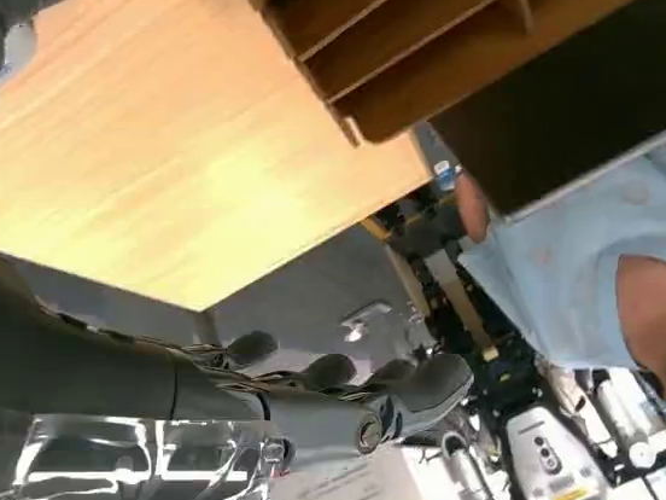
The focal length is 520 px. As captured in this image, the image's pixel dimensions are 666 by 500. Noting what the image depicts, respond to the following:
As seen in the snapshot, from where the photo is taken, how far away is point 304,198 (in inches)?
22.60

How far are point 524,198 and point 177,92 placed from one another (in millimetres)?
263

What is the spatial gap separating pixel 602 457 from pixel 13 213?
1989mm

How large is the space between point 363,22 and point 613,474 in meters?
2.004

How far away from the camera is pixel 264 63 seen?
387 mm

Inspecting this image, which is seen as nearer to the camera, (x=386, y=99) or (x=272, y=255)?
(x=386, y=99)

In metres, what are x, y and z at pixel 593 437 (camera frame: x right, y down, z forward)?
(0.928, 0.670, 1.853)

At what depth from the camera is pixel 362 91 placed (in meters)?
0.278

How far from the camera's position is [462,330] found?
219.2cm

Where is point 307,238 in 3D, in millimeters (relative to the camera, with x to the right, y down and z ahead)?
(-32, -15, 657)

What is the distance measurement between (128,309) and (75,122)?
48.35 inches

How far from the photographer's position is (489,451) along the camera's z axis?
2.017 metres

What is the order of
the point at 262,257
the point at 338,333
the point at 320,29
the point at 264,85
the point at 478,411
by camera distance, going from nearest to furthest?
the point at 320,29
the point at 264,85
the point at 262,257
the point at 478,411
the point at 338,333

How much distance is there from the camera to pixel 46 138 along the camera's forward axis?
35.9 cm

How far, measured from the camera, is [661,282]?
0.823 m

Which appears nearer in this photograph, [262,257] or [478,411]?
[262,257]

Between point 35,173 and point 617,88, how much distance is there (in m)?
0.377

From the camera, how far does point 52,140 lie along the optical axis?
0.363 metres

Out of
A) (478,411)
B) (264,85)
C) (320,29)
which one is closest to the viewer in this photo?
(320,29)

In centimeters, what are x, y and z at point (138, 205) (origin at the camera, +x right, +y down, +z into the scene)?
(-17.4, -4.0, 46.8)

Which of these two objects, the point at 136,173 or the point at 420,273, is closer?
the point at 136,173

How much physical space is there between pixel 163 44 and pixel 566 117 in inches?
9.85

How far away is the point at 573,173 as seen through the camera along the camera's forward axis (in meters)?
0.217
